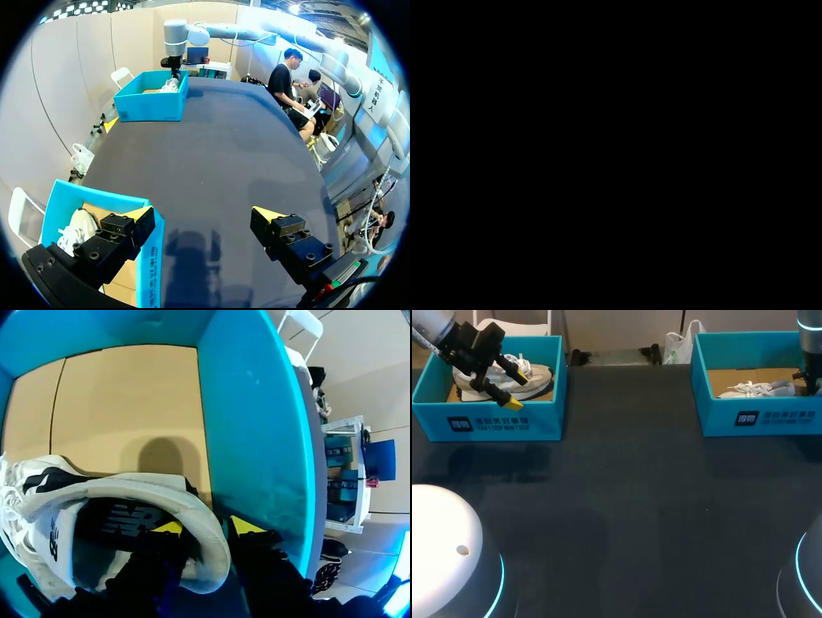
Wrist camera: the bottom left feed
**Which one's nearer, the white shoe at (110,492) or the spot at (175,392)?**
The white shoe at (110,492), by the look of it.

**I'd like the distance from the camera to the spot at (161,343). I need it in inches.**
It's about 6.8 in away.

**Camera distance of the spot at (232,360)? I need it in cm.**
About 12.0 cm from the camera.

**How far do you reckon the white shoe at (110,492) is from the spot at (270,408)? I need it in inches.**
Roughly 4.3 in in a straight line.

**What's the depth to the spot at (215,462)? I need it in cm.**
I'd estimate 17.7 cm.

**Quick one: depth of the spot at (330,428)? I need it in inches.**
The spot at (330,428) sits about 35.8 in away.

